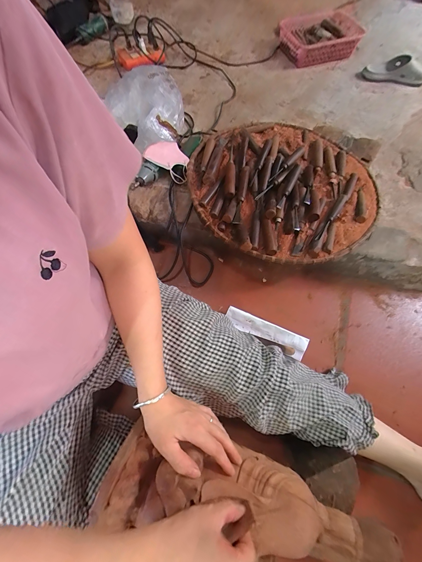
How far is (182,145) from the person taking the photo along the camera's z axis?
0.785 m

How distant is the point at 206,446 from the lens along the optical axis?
33.6 cm

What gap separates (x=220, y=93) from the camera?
89.9 centimetres

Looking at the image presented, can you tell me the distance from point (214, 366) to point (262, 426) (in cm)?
14.3

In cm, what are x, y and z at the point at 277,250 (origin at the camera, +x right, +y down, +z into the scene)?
(15.7, -7.3, 57.7)

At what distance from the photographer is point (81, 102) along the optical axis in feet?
0.638

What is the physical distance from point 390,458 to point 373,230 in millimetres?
495

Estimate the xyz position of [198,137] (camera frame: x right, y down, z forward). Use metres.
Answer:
(-0.037, -0.439, 0.747)

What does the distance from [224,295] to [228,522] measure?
1.553 feet

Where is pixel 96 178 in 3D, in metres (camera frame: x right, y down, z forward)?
(-0.100, -0.089, 0.213)

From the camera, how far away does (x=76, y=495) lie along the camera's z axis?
1.256 feet

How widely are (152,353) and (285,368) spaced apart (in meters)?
0.248

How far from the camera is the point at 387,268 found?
2.052ft

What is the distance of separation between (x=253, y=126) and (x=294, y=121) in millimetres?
249

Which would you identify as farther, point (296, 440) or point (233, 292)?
point (233, 292)

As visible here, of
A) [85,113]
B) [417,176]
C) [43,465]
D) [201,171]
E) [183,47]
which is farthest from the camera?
[183,47]

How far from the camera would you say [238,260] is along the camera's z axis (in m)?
0.688

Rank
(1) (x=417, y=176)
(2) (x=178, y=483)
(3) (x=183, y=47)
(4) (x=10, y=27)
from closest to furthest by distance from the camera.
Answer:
(4) (x=10, y=27) → (2) (x=178, y=483) → (1) (x=417, y=176) → (3) (x=183, y=47)

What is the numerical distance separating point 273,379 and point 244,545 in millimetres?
208

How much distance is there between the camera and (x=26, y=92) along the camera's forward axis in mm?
141

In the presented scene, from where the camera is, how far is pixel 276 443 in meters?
0.507

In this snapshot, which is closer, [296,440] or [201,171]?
[296,440]

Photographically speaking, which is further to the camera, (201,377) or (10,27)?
(201,377)
